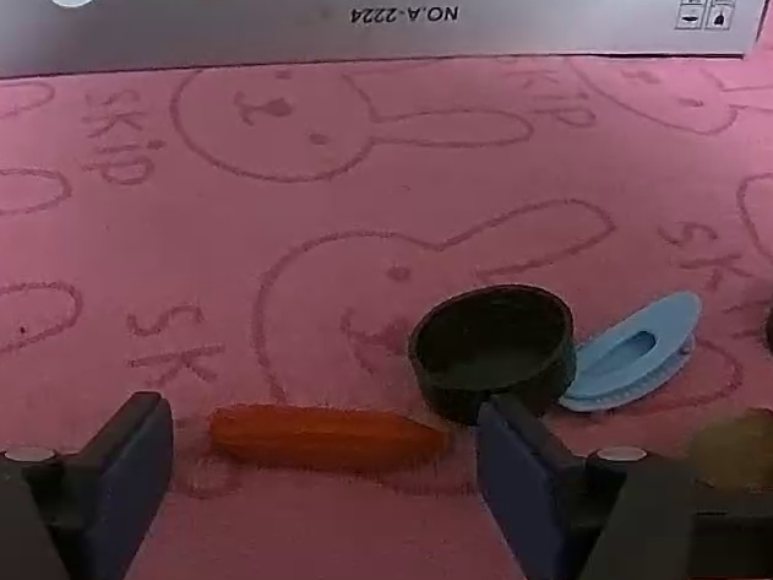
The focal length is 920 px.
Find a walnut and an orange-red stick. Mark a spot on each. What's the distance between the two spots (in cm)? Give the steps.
Walnut: pixel (745, 450), depth ≈ 15.9 cm
Orange-red stick: pixel (328, 438), depth ≈ 16.7 cm
Gap across the image ≈ 8.1 cm
Depth gap = 16.7 − 15.9 = 0.8 cm
Straight-line distance = √(gap across the image² + depth gap²) = √(8.1² + 0.8²) = 8.1 cm
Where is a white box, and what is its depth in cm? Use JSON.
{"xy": [371, 31], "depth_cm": 30.8}
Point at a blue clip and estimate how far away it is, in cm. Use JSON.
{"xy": [635, 352], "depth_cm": 18.4}
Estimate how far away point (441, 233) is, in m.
0.235
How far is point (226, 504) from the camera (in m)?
0.162
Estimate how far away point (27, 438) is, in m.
0.171
